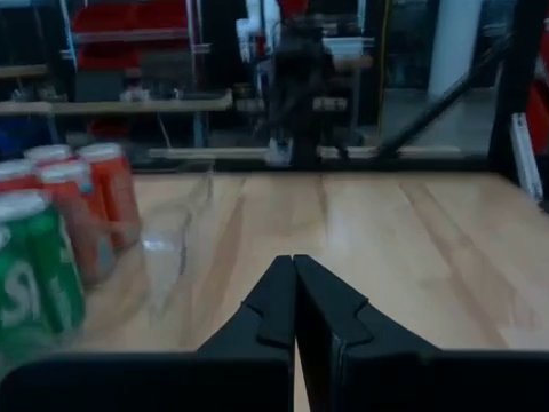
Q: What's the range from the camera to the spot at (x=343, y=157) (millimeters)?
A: Approximately 777 millimeters
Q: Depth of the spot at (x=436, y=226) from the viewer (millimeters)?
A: Approximately 525 millimeters
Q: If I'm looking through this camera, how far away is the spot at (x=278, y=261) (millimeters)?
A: Approximately 101 millimeters
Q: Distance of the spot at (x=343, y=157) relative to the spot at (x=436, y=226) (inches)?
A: Approximately 11.6 inches
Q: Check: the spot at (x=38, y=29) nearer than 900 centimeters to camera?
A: Yes
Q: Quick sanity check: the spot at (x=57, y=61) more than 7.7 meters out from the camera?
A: No
